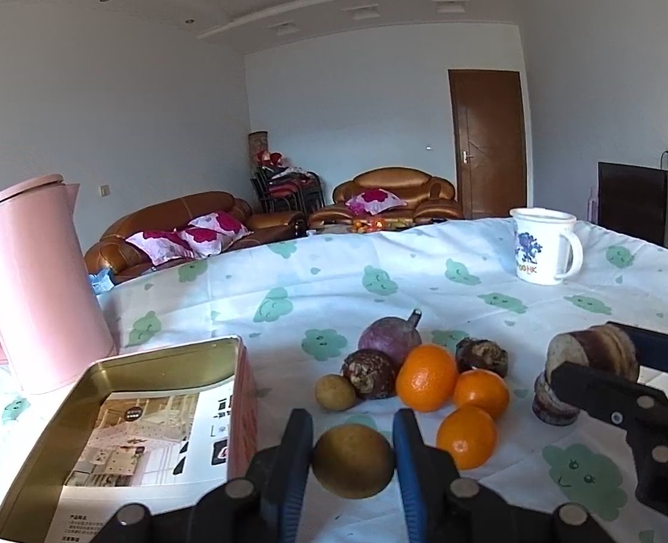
Can you tell me whether the small brownish round fruit at [354, 461] or the spot at [508, 94] is closer to the camera?
Answer:
The small brownish round fruit at [354, 461]
How much extra distance from the camera does the spot at [238, 155] have compared with the tabletop at [480, 284]?
Answer:
3.89 m
Please identify which of the spot at [417, 360] and the spot at [487, 40] is nearest the camera.
Answer:
The spot at [417, 360]
I need to know if the spot at [310, 221] is closer than 9 m to the camera.
Answer:
Yes
what is distance between the spot at [508, 94] and the tabletop at [480, 284]
Answer:
4.36 m
